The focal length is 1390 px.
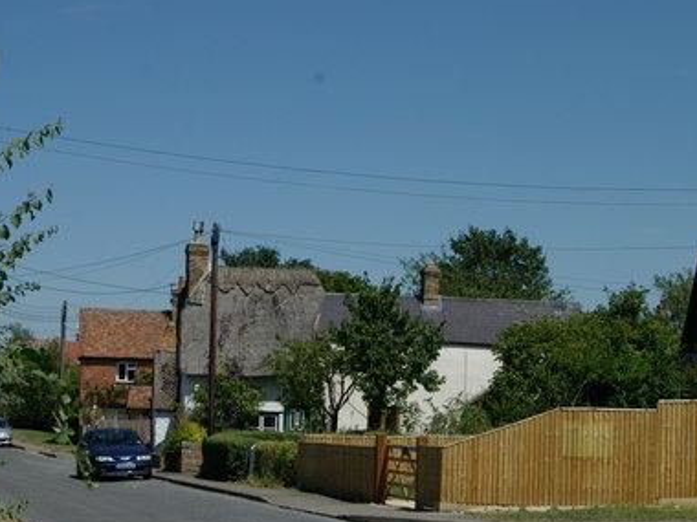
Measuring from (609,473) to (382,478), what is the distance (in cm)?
536

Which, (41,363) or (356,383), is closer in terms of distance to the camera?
(41,363)

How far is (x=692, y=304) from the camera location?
50.2m

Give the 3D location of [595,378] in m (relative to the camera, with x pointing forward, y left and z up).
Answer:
(38.01, -6.79, -3.23)

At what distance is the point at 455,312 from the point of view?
6106 cm

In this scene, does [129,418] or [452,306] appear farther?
[129,418]

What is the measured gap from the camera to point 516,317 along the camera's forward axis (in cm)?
6193

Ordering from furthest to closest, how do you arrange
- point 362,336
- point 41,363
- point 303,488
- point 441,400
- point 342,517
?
point 441,400
point 362,336
point 303,488
point 342,517
point 41,363

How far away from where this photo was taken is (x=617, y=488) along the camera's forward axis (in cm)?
2925

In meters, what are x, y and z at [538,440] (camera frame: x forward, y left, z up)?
(29.04, -3.99, -3.78)

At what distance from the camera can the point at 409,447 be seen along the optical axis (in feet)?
101

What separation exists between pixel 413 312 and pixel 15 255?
52.4m

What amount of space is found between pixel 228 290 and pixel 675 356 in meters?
26.9

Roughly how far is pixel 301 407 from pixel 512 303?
17541 millimetres

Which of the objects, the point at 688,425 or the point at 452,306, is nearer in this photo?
the point at 688,425

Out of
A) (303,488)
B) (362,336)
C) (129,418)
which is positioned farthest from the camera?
(129,418)

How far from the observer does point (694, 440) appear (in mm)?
29655

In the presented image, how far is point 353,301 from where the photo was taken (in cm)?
5044

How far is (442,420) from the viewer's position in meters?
44.1

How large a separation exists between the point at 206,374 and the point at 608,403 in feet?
84.9

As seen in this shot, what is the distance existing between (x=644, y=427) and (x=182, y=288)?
38765 mm

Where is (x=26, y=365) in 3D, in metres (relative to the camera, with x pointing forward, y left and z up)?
(7.18, 1.65, -0.54)

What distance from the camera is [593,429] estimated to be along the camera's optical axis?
29.2 m
